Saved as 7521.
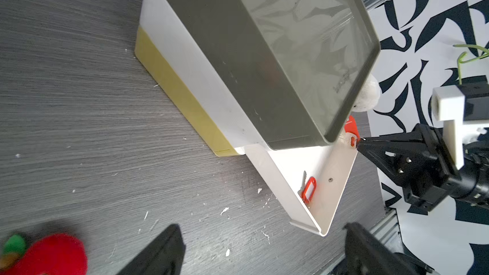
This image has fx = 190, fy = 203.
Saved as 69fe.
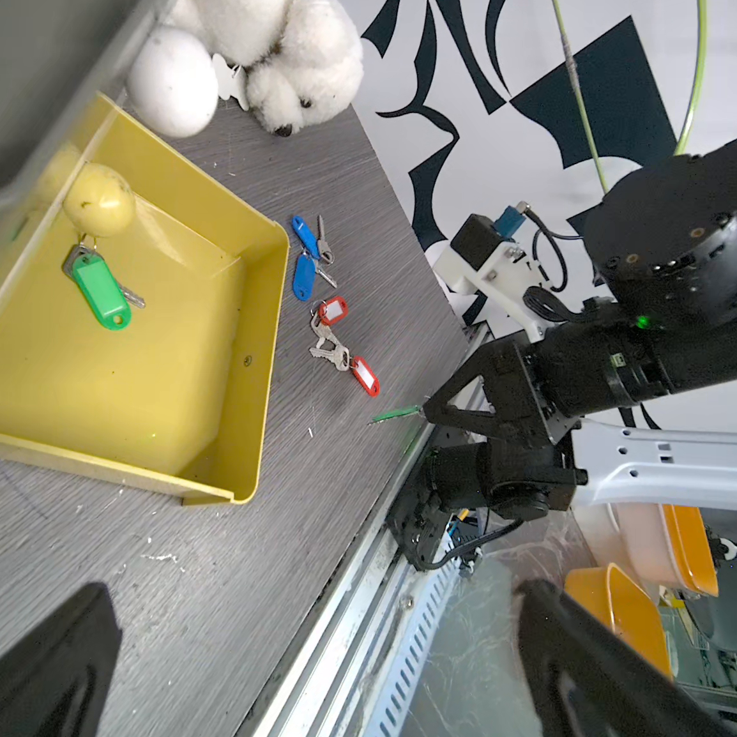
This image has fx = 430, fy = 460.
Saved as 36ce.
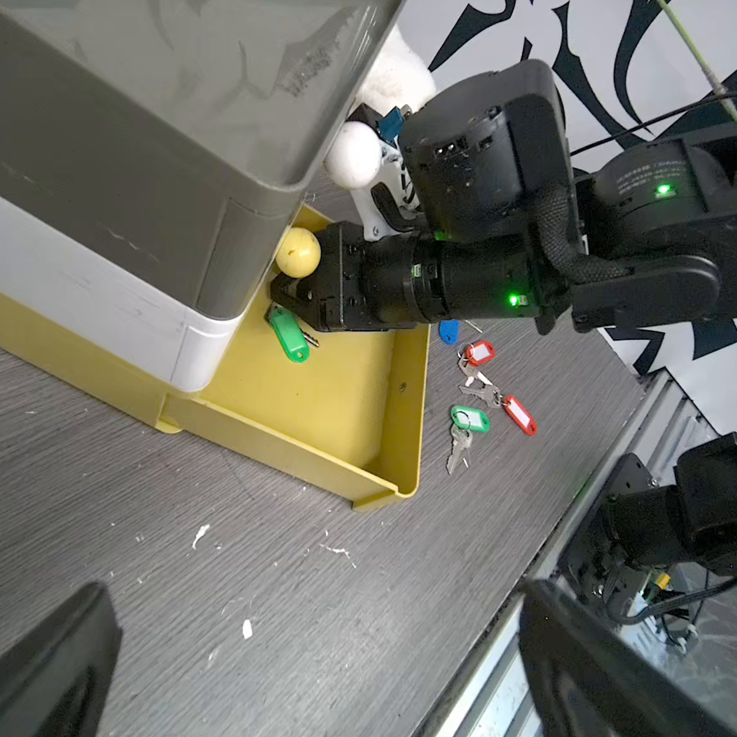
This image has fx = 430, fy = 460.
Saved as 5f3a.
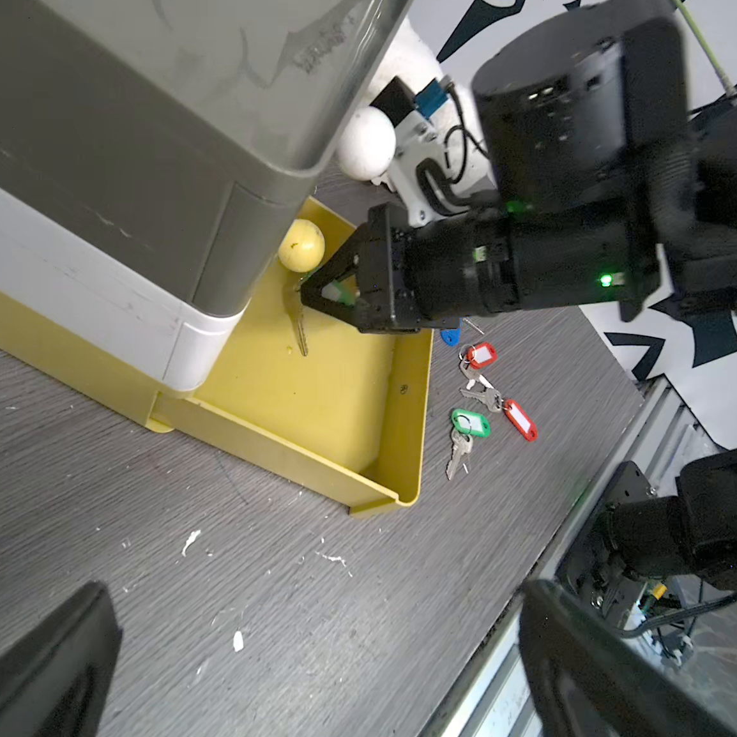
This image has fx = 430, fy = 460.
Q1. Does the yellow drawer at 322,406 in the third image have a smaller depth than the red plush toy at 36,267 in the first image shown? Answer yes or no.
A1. No.

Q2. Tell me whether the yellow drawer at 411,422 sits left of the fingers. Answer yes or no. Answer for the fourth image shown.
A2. No.

